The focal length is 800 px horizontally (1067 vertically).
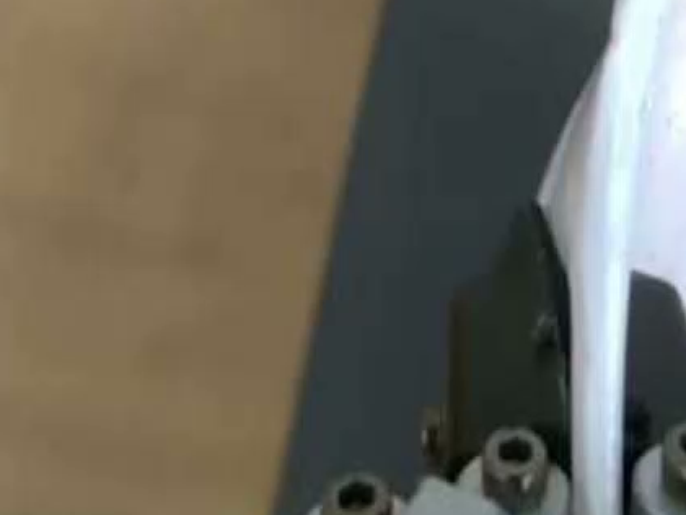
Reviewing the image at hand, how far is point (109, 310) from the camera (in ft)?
0.765

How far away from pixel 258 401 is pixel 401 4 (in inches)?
4.81

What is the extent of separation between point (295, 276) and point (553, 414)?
0.482 feet

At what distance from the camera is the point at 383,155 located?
26.3cm

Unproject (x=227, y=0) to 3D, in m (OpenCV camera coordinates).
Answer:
(-0.037, -0.064, 0.276)

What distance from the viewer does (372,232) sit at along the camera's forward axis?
0.829 feet

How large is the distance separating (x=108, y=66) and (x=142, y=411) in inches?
3.35

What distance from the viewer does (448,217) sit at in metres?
0.258

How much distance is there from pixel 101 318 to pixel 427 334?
0.092 metres

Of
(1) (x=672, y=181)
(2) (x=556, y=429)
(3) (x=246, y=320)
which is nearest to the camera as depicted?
(2) (x=556, y=429)

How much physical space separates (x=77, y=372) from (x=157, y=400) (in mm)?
21

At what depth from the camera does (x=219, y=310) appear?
0.237m

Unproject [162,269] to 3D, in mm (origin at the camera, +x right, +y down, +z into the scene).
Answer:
(-51, 3, 239)

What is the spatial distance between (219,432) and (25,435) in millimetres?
48

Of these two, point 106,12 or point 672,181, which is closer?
point 672,181

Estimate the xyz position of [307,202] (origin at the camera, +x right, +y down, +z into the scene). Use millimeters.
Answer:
(-10, -13, 253)

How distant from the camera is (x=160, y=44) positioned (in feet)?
0.871

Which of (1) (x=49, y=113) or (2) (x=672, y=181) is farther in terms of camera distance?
(1) (x=49, y=113)

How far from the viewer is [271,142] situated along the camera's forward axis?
0.849 ft

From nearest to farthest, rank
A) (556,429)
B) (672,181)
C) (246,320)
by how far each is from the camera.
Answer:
(556,429), (672,181), (246,320)

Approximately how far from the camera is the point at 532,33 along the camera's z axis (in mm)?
291

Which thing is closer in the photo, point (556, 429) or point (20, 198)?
point (556, 429)

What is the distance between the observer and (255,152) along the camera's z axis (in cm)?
25.7
